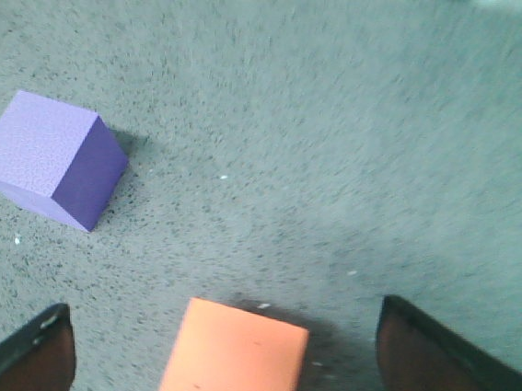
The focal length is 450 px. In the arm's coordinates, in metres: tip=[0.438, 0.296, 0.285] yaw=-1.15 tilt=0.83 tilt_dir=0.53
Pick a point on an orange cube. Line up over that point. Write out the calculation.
Orange cube: at (228, 386)
Spot straight below the gripper: (264, 381)
Error right in the picture ≈ -0.016 m
Error up in the picture ≈ -0.002 m
Picture right, in the arm's axes = (cos(yaw), sin(yaw)) = (cos(-1.15), sin(-1.15)) = (0.408, -0.913)
Picture up, in the arm's axes = (-sin(yaw), cos(yaw)) = (0.913, 0.408)
Move = error right · picture right + error up · picture up = -0.016 · (0.408, -0.913) + (-0.002) · (0.913, 0.408) = (-0.008, 0.014) m
Target = tip + move = (0.438, 0.296) + (-0.008, 0.014) = (0.430, 0.310) m
Distance to move = √((-0.008)² + 0.014²) = 0.016 m
Lined up before the move (within 0.02 m)? 0.016 < 0.02, so yes
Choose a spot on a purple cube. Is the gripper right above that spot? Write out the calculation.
Purple cube: at (52, 156)
Spot straight below the gripper: (264, 381)
Error right in the picture ≈ -0.117 m
Error up in the picture ≈ 0.127 m
Picture right, in the arm's axes = (cos(yaw), sin(yaw)) = (cos(-1.15), sin(-1.15)) = (0.408, -0.913)
Picture up, in the arm's axes = (-sin(yaw), cos(yaw)) = (0.913, 0.408)
Move = error right · picture right + error up · picture up = -0.117 · (0.408, -0.913) + 0.127 · (0.913, 0.408) = (0.068, 0.159) m
Target = tip + move = (0.438, 0.296) + (0.068, 0.159) = (0.506, 0.455) m
Distance to move = √(0.068² + 0.159²) = 0.173 m
Lined up (within 0.02 m)? 0.173 ≥ 0.02, so no
